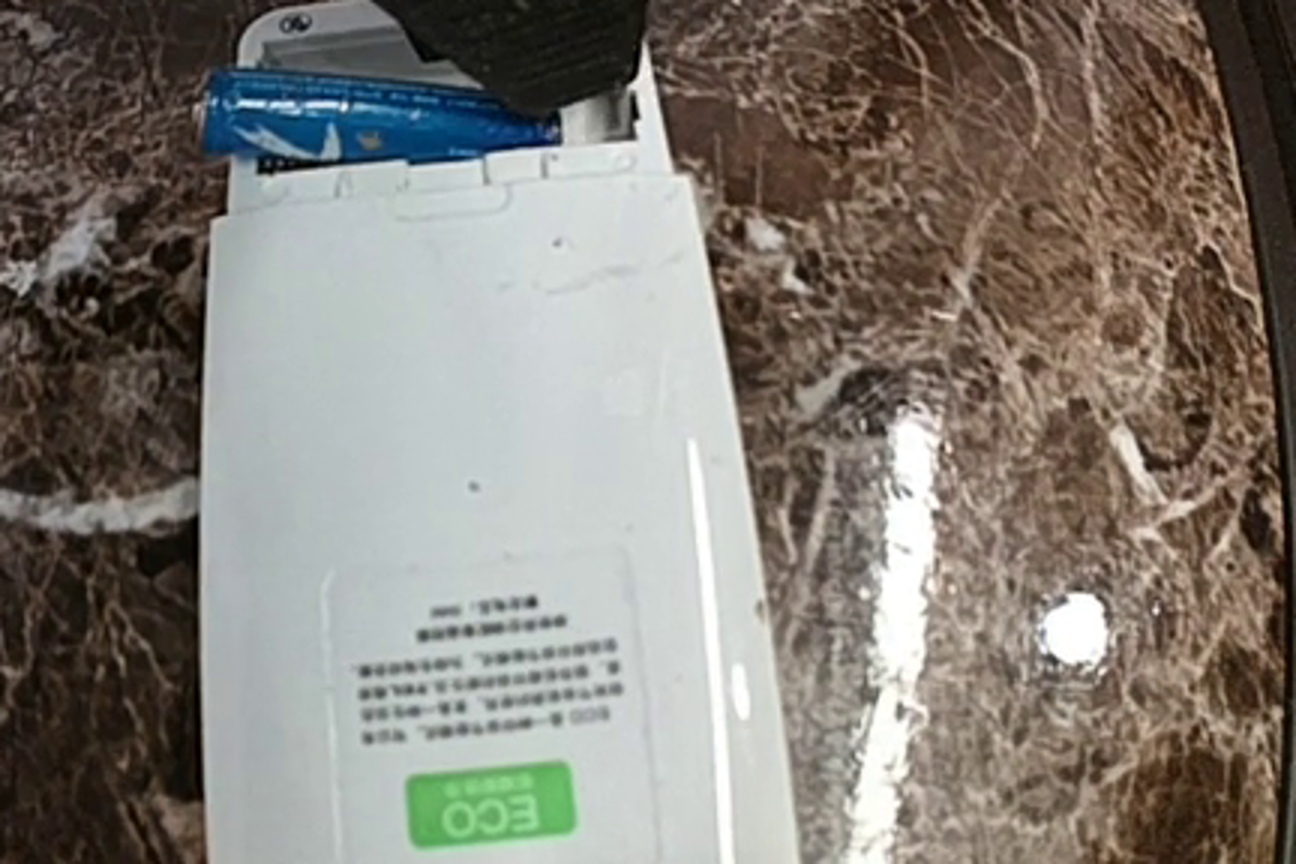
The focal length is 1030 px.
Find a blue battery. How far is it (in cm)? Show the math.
Position in the image: (262, 109)
Endpoints: (202, 110), (558, 131)
Size in the image = √((558 - 202)² + (131 - 110)²) = 357 px
Actual size ≈ 4.1 cm
Depth = focal length · actual size / size in the image = 1030 · 4.1 / 357 = 11.8 cm
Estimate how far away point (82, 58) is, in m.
0.14
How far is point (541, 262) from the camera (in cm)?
10.7
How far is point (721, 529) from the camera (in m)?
0.10
